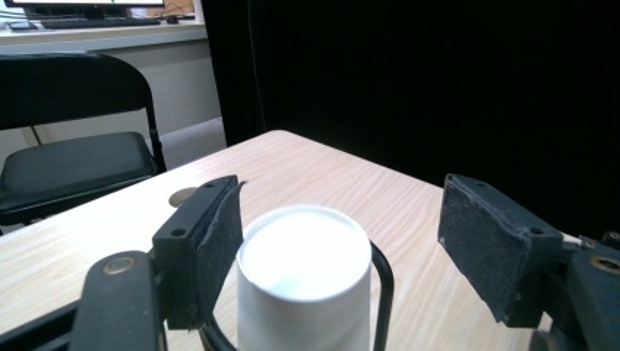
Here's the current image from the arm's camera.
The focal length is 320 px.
Is point [531, 54] nearer the camera than point [119, 168] is?
Answer: Yep
Find the depth of point [315, 266]. In m, please. Reply in plain English.
Answer: About 0.129 m.
How far does point [218, 21] lie from the point of view of this shot, in m? Reply in plain English.
Answer: Roughly 1.240 m from the viewpoint.
Note to self: check how much farther point [189, 189] is from the camera than point [442, 258]. In m, please. Reply in plain English.
Answer: It's 0.103 m deeper.
What's the distance to point [76, 277] from the camera position, in m? Reply in plain English.
Answer: Its depth is about 0.303 m.
